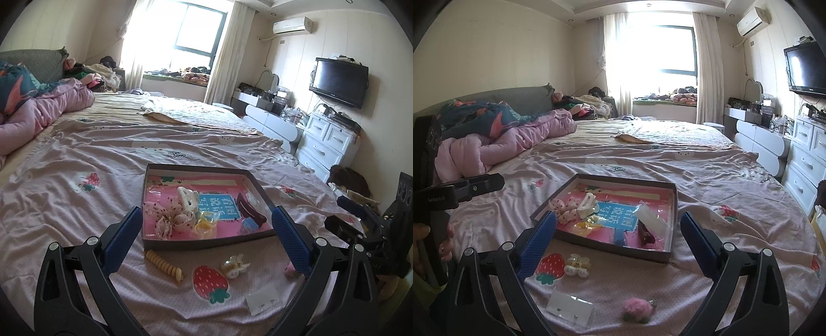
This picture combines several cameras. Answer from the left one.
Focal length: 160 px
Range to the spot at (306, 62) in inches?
Approximately 61.3 inches.
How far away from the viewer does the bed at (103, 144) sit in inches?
18.8 inches, roughly.
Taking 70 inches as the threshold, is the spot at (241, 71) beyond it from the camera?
yes
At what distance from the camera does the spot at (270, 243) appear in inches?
Approximately 11.5 inches.
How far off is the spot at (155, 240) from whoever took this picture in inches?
The camera is 8.6 inches from the spot at (155, 240).
